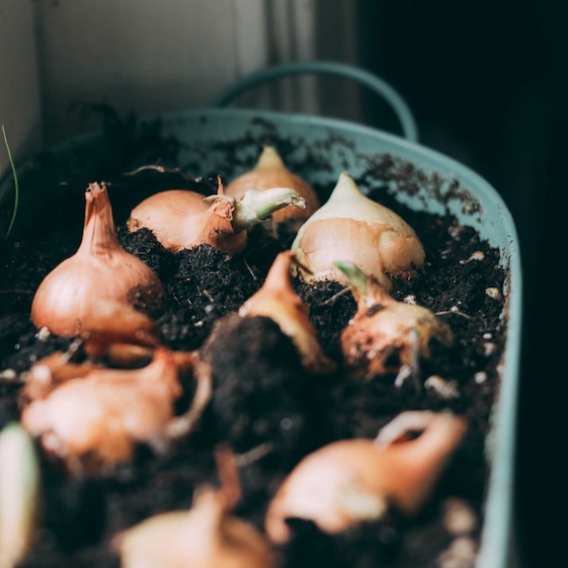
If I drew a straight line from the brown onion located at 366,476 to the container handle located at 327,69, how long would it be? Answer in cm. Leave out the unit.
29.7

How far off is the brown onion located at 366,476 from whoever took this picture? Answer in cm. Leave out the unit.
36.3

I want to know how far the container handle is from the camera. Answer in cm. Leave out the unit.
61.4

